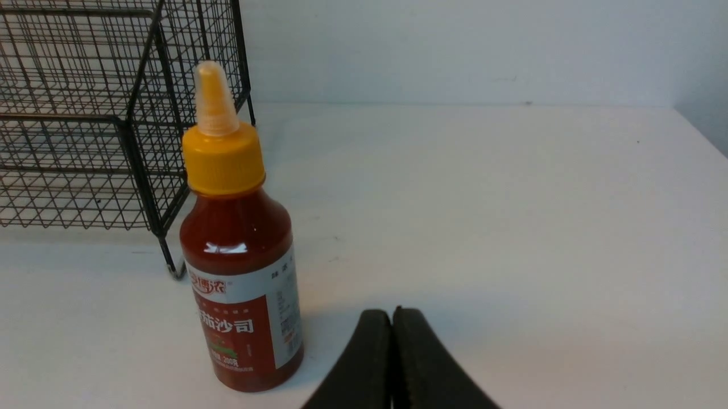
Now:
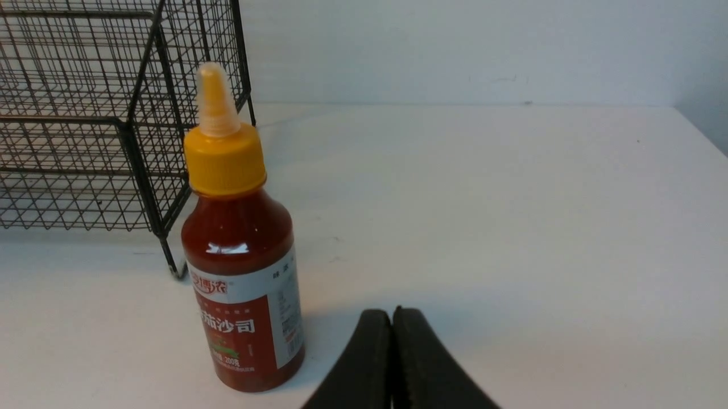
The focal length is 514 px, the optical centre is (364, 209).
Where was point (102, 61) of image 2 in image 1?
[102, 59]
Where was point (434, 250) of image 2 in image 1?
[433, 250]
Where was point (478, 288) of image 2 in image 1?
[478, 289]
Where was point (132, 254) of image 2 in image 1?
[130, 253]
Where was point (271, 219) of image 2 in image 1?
[269, 218]
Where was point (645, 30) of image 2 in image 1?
[645, 31]
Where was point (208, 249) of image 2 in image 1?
[206, 248]
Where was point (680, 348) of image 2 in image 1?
[680, 349]
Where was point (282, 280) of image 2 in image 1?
[281, 280]
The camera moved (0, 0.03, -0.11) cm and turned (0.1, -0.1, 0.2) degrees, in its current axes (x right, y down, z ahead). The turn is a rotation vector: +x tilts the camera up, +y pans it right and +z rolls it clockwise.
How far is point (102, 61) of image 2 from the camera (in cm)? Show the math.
Same point in image 1: (102, 59)
Lens distortion: small
With the camera's turn undone = (102, 59) rotated by (-0.1, 0.1, -0.2) degrees = (103, 61)
Disparity in x = 103 - 102 = 1 px, too small to triangulate
Estimated depth ≈ 57.5 cm
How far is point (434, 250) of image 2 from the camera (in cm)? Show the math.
Same point in image 1: (433, 250)
Lens distortion: small
With the camera's turn undone = (433, 250) rotated by (-0.1, 0.1, -0.2) degrees = (434, 251)
Disparity in y = 251 - 250 = 1 px, too small to triangulate
Estimated depth ≈ 39.5 cm
